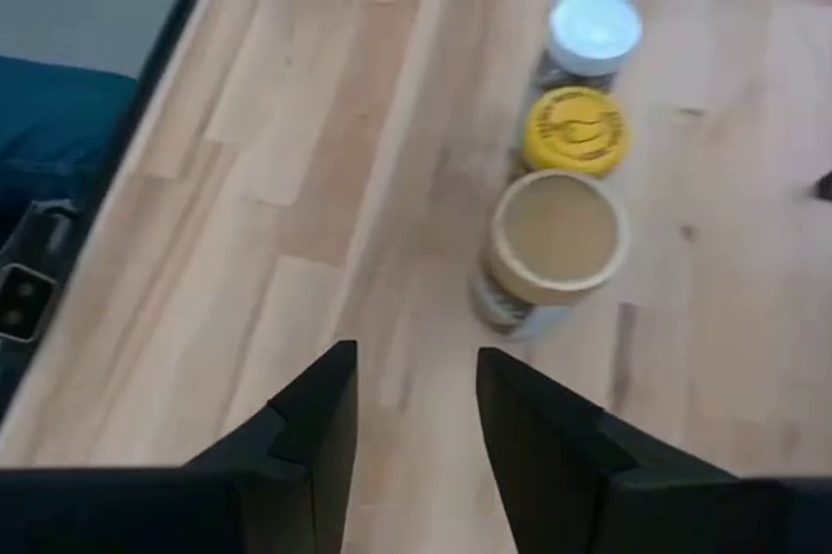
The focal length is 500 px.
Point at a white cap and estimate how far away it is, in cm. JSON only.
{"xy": [595, 25], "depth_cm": 25.5}
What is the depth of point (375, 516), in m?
0.289
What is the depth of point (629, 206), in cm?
33.8
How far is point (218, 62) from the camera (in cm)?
39.8
